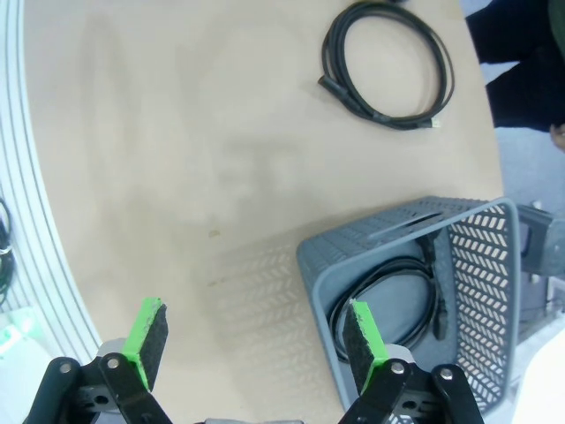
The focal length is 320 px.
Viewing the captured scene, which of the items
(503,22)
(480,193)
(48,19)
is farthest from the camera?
(503,22)

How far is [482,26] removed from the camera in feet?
1.974

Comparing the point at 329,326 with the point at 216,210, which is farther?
the point at 329,326

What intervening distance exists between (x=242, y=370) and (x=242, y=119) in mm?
306

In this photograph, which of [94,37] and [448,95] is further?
[448,95]

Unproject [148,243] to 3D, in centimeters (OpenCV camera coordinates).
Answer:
(-15.0, 2.8, 33.9)

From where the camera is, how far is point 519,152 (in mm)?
1369

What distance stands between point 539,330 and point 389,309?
201.6 centimetres

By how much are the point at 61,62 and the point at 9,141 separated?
120mm

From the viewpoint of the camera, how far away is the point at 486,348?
13.71 inches

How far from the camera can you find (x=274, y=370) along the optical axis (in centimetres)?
38.8

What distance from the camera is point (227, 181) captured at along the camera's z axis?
0.341 m

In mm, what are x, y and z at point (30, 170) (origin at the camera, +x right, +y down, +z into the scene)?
(-306, -58, 302)

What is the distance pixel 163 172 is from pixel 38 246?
0.638 feet

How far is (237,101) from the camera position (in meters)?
0.328

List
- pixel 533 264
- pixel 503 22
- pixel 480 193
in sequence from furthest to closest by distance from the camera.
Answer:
1. pixel 533 264
2. pixel 503 22
3. pixel 480 193

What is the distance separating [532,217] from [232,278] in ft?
4.547

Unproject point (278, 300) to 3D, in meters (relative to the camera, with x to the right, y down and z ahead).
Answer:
(-0.005, 0.097, 0.372)

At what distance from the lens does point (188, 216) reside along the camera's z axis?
1.119 feet

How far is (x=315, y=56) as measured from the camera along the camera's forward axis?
331 millimetres

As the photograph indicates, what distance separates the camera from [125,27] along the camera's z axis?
0.293m

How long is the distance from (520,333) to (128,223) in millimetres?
2185
